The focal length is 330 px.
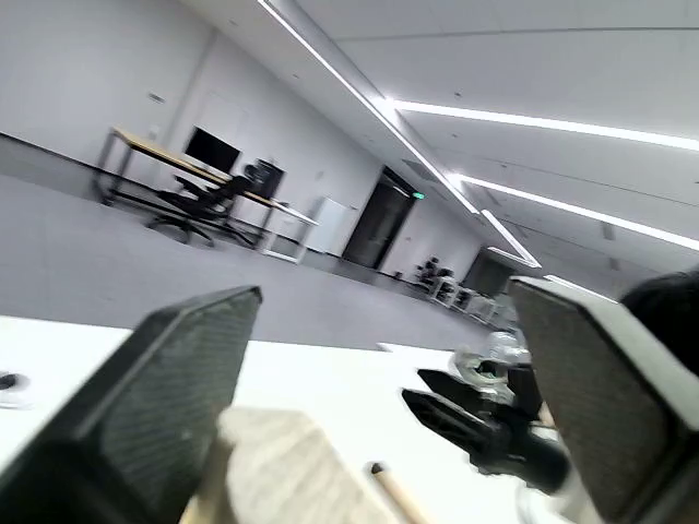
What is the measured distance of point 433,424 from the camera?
1.067ft

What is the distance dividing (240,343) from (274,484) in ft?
0.111

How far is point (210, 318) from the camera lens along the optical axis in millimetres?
71

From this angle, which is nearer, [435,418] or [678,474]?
[678,474]

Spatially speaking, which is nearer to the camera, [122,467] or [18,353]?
[122,467]

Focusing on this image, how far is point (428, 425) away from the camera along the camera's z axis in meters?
0.329

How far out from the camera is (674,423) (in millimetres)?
51

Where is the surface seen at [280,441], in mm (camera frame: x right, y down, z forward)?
(-18, 37, 74)

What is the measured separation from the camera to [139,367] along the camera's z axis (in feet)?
0.173

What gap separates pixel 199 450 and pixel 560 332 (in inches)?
3.19

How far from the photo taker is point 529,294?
0.277 ft

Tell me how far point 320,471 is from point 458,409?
28.7cm

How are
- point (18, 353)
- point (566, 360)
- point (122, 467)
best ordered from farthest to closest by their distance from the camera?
point (18, 353) > point (566, 360) > point (122, 467)

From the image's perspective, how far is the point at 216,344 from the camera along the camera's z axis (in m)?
0.072

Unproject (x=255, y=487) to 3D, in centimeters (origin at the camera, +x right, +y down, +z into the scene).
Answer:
(-2.1, 4.1, 6.5)

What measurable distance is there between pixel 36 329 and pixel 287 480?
45.3 cm

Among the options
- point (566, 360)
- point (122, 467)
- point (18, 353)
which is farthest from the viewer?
point (18, 353)

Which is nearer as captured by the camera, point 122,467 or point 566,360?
point 122,467

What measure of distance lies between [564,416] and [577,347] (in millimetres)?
17

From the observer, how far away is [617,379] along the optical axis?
0.198ft

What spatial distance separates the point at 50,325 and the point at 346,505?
1.543 feet

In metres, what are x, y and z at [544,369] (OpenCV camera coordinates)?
(0.044, 0.022, 0.080)

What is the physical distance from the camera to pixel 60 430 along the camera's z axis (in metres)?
0.044
